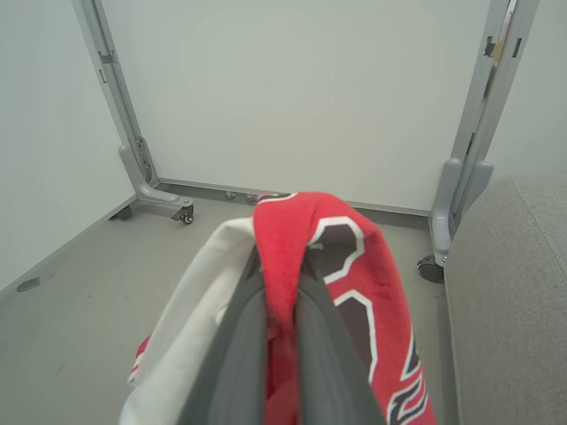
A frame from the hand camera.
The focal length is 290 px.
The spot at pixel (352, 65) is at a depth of 26.8 inches.
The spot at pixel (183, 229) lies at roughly 36.7 inches from the camera.
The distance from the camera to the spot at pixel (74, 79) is 27.7 inches.
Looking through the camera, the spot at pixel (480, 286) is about 15.7 inches away.
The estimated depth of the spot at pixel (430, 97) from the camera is 26.3 inches.
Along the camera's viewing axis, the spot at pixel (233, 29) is 28.0 inches out.
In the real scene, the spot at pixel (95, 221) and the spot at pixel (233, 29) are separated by 26.0 inches, point to point.
